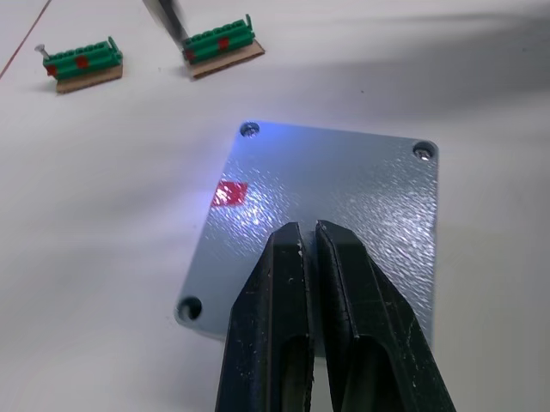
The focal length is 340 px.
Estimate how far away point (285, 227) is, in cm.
9.4
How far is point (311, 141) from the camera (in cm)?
11.9
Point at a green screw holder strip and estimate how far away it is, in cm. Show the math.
Location: (228, 38)
Edges: (184, 55), (252, 28)
Apparent size = sqrt((252 - 184)^2 + (55 - 28)^2) = 73 px
Real size: about 4.8 cm
Distance from the camera = focal length * real size / apparent size = 340 * 4.8 / 73 = 22.4 cm
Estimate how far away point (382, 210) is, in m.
0.10
